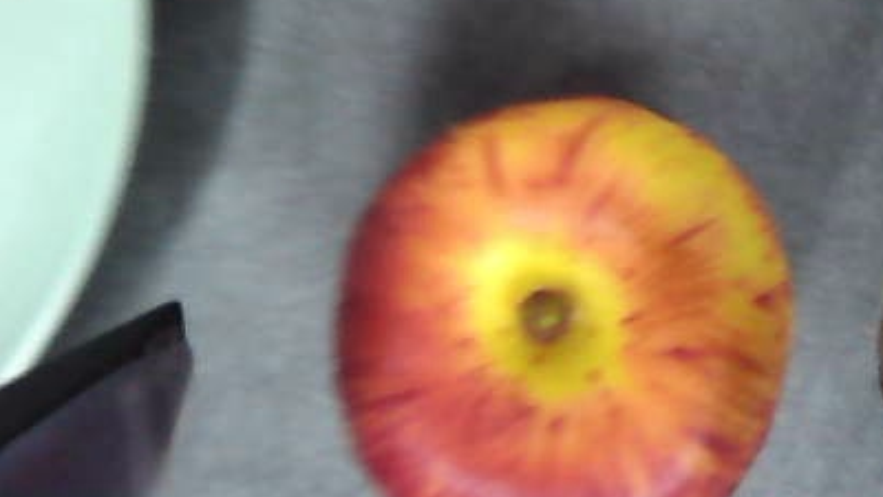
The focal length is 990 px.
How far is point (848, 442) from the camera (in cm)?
19.7
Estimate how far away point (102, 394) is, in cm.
10.6
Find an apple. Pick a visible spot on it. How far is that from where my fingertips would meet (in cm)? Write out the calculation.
Where the fingertips would meet: pixel (544, 332), depth ≈ 13.4 cm
Apple: pixel (564, 325), depth ≈ 13.8 cm
Forward = object depth - fingertip depth = 13.8 - 13.4 = 0.4 cm
Right of the fingertips ≈ 0.3 cm
Down from the fingertips ≈ 0.0 cm
Straight-line distance = √(forward² + right² + down²) = √(0.4² + 0.3² + 0.0²) = 0.5 cm
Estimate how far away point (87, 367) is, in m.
0.11
